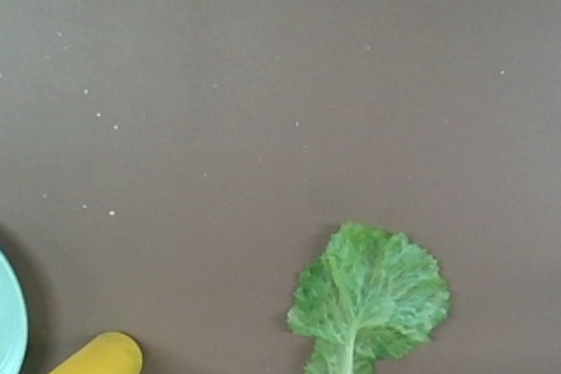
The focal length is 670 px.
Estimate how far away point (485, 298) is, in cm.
53.9
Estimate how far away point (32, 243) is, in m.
0.539
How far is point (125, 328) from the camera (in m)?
0.551
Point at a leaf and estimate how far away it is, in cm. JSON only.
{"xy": [373, 296], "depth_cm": 52.2}
